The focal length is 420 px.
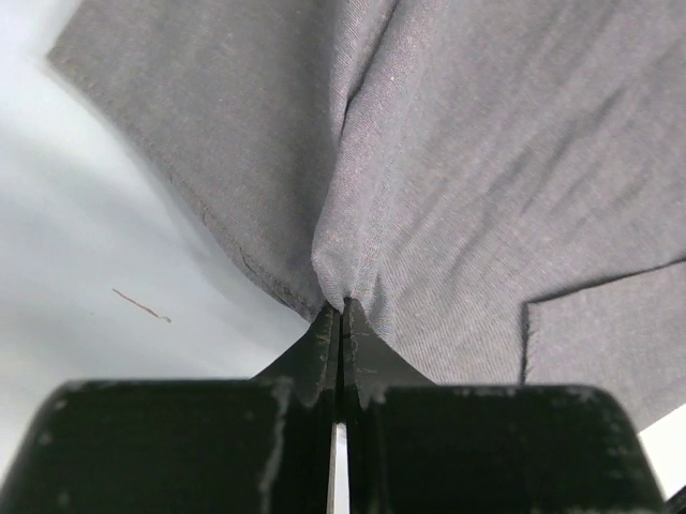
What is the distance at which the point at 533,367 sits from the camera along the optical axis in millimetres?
197

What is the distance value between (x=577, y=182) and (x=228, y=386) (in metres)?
0.18

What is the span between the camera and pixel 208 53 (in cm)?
14.2

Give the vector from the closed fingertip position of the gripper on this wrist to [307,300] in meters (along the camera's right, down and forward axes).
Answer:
(-0.014, 0.002, 0.016)

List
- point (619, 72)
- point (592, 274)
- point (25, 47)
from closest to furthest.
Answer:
point (25, 47), point (619, 72), point (592, 274)

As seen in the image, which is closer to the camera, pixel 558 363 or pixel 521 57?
pixel 521 57

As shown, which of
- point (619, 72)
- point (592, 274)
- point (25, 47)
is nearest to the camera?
point (25, 47)

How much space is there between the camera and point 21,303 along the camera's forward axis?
0.532ft

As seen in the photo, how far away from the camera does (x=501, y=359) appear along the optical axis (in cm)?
19.4

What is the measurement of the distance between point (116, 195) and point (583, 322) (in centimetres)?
20.7

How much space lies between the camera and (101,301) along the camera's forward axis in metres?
0.17

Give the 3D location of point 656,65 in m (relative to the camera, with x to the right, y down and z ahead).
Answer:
(0.120, -0.071, 0.159)

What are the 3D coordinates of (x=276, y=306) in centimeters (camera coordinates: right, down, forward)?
(-3.0, 2.3, 17.4)

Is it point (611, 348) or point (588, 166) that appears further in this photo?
point (611, 348)

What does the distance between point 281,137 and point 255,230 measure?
37 millimetres

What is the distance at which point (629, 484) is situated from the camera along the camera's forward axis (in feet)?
0.09

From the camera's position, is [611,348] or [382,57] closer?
[382,57]

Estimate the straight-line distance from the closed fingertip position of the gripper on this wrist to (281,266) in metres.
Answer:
0.03

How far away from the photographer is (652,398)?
0.22m

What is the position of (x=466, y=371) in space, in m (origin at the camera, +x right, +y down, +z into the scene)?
(0.057, 0.057, 0.195)

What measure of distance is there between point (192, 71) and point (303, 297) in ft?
0.30

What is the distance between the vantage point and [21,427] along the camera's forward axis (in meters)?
0.18

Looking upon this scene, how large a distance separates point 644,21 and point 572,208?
7.1 centimetres

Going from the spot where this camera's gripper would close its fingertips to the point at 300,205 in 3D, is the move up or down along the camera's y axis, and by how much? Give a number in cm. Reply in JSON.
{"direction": "up", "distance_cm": 3.5}

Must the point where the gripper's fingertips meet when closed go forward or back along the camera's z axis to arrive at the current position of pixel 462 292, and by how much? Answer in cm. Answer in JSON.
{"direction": "forward", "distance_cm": 3.0}

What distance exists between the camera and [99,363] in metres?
0.17

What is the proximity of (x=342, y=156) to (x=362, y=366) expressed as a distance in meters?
0.08
